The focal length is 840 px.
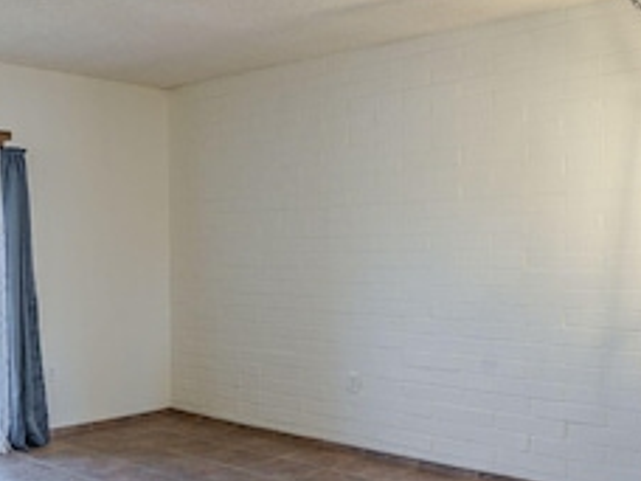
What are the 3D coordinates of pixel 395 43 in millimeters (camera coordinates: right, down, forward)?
(420, -1188, 5212)

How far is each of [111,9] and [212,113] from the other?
1.96 meters

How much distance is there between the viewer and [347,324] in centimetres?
545

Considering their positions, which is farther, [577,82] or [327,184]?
[327,184]

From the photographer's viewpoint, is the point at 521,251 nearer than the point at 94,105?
Yes

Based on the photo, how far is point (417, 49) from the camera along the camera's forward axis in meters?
5.13

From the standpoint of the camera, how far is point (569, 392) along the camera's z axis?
457cm

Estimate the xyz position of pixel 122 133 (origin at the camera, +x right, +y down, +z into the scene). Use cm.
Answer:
(-150, -80, 617)

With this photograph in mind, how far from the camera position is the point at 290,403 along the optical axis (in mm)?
5741

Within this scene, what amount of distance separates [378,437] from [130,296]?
7.06 ft

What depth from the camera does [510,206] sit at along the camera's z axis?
4796 millimetres

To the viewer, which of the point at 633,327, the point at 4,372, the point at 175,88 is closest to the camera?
the point at 633,327

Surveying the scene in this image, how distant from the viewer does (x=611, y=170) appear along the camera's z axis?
4478mm

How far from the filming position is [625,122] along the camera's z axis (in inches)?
175

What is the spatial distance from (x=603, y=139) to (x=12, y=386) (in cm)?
376

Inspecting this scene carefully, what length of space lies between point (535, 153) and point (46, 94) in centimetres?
321

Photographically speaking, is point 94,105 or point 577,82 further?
point 94,105

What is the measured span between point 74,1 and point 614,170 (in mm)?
2839

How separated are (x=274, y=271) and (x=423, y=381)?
1337 mm

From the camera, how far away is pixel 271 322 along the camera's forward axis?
5.86 m

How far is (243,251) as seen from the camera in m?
6.03

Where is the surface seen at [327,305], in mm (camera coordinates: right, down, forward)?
(20, 423, 5558)

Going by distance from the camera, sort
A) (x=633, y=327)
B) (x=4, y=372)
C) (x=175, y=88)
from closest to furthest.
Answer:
(x=633, y=327)
(x=4, y=372)
(x=175, y=88)
